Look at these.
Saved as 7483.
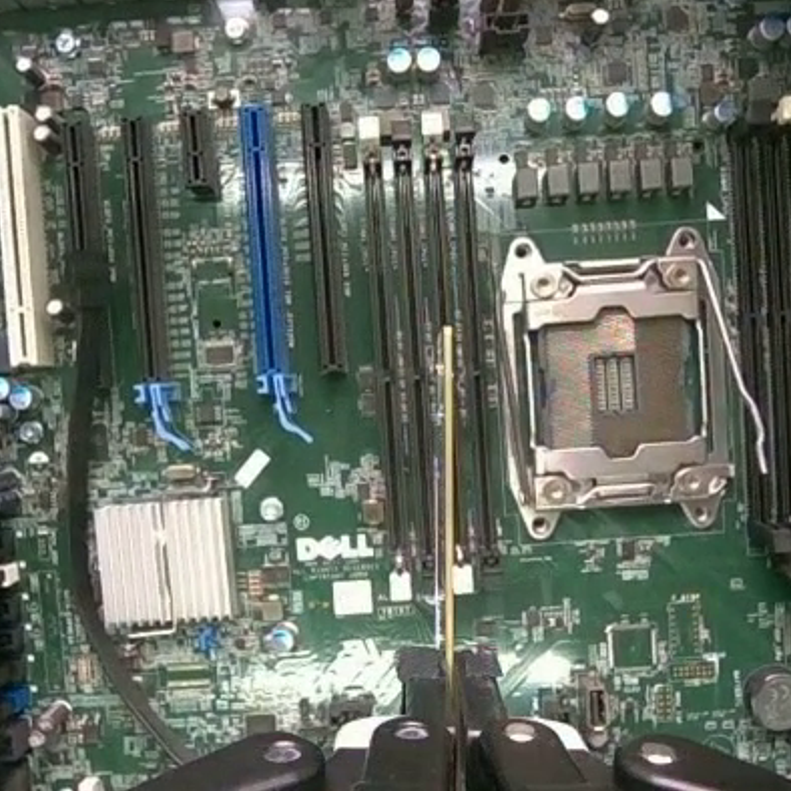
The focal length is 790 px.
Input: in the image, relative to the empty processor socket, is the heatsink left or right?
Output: Left
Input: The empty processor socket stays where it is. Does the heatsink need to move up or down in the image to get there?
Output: Up
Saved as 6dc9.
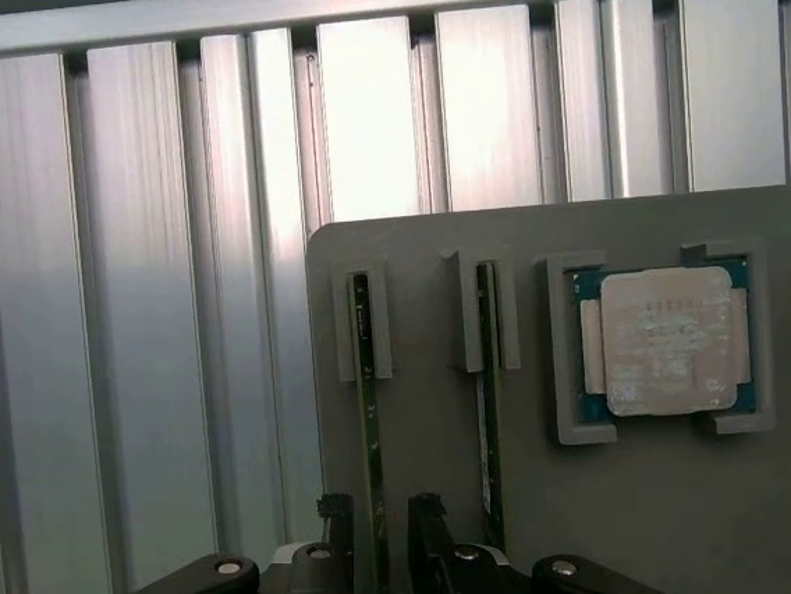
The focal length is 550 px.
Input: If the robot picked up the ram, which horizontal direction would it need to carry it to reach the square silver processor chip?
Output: Right
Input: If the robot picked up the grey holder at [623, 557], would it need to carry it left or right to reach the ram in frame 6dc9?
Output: Left
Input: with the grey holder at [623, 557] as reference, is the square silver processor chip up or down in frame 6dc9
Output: Up
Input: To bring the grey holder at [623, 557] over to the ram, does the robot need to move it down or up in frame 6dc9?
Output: Up
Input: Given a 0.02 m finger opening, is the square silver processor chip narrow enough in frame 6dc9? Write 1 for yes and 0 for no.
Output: 0
